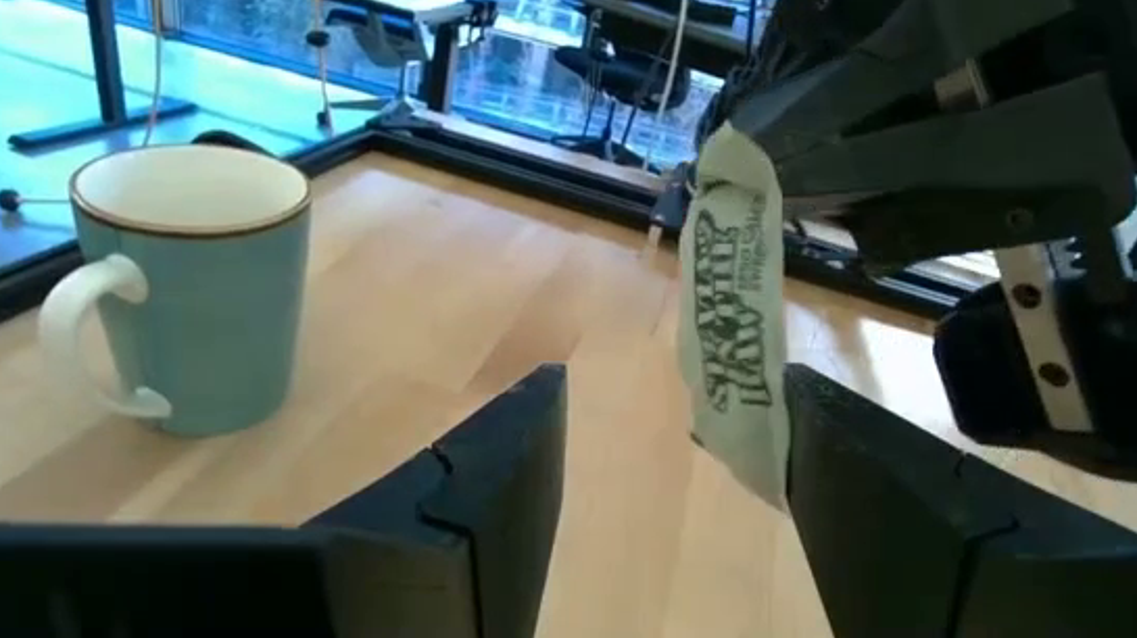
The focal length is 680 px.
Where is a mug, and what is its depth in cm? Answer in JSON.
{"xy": [197, 290], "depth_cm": 28.4}
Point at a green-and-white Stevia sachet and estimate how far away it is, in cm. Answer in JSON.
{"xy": [735, 301], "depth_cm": 11.1}
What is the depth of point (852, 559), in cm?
7.7
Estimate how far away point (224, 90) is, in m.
3.19
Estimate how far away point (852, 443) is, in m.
0.07
